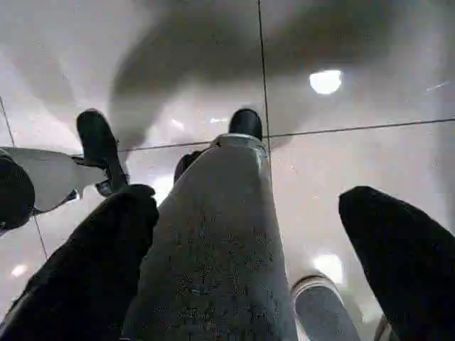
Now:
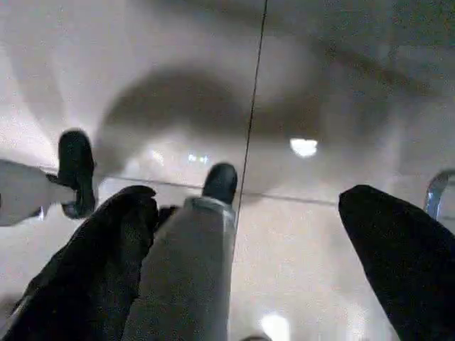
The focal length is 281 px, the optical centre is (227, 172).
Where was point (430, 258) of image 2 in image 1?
on the gripper
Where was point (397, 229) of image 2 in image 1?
on the gripper
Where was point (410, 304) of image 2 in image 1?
on the gripper
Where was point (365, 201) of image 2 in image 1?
on the gripper
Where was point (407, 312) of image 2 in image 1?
on the gripper
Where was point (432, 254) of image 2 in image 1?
on the gripper
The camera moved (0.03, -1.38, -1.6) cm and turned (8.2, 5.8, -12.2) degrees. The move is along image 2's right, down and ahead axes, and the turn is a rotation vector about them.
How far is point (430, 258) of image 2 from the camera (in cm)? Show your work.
In image 1: it moves with the camera, so can't triangulate
Depth ≈ 6.0 cm
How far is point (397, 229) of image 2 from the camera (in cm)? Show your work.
In image 1: it moves with the camera, so can't triangulate
Depth ≈ 6.8 cm
